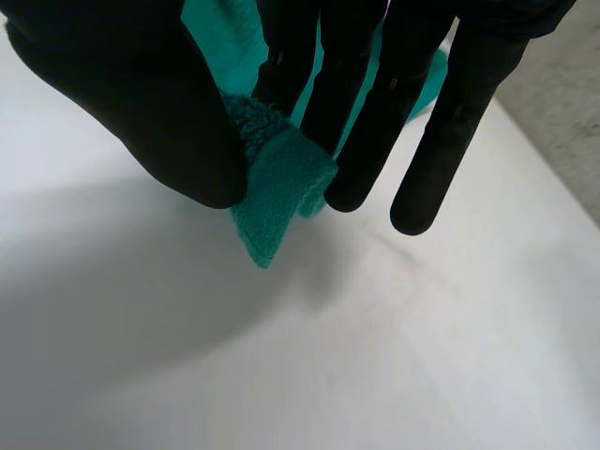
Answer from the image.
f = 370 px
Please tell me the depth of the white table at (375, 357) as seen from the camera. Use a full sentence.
The camera sees the white table at (375, 357) at a depth of 173 mm.

